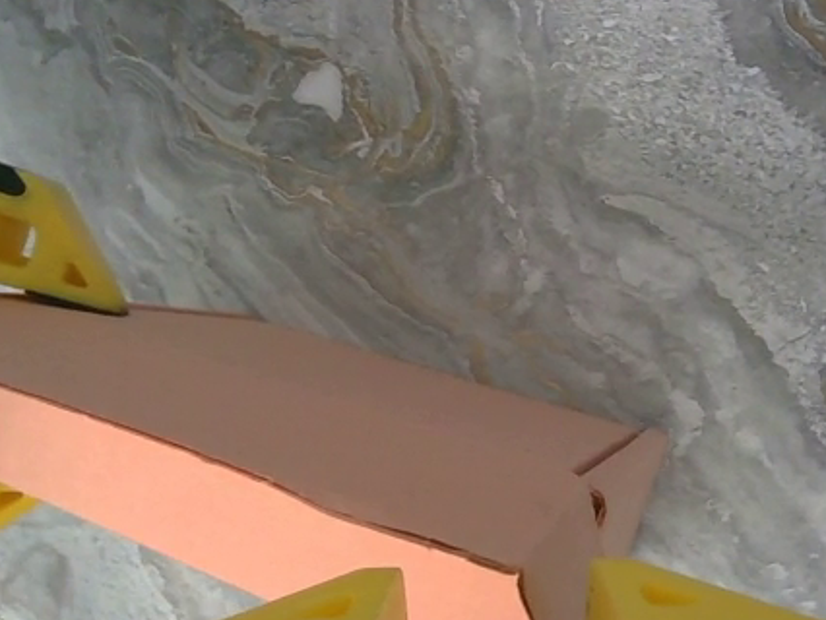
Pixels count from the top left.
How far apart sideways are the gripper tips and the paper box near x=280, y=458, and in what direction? About 3.6 cm left, I think.
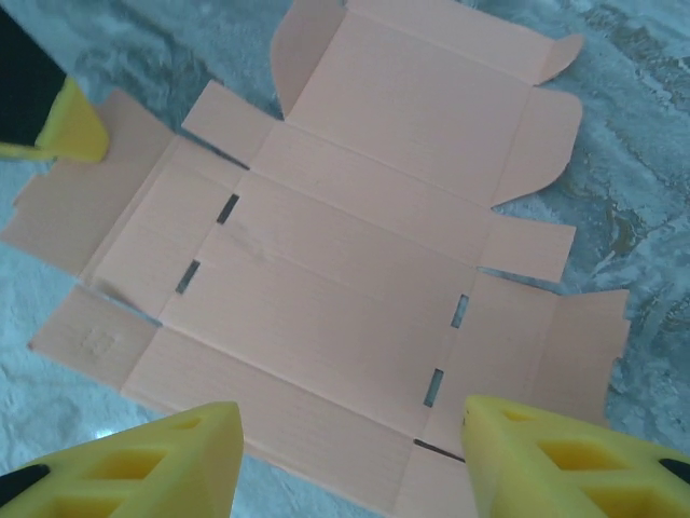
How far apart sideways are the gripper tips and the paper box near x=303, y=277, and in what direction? About 2.6 cm left, I think.
